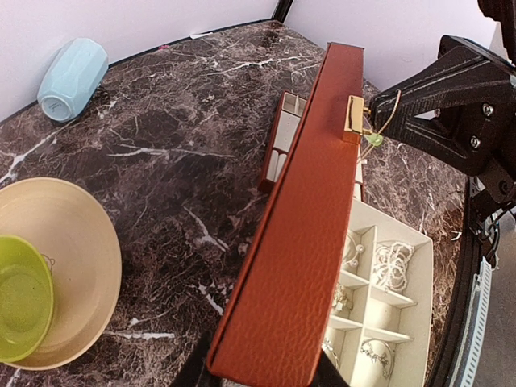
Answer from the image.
Would a depth camera at this viewpoint give the lid at pixel (306, 234) a greater depth reading than the bead coil at pixel (393, 265)?
Answer: no
Adding atmospheric haze in post, where far objects fade toward gray, which of the bead coil at pixel (393, 265) or the lid at pixel (306, 234) would fade more toward gray?
Answer: the bead coil
Cutting the photo along a vertical line between the lid at pixel (306, 234) and the bead coil at pixel (393, 265), which half, left or right, would the bead coil at pixel (393, 265) end up in?
Answer: right
If the arm slides the lid at pixel (306, 234) to the right in the image, does that move it away from or toward the bead coil at pixel (393, 265)?
Answer: toward
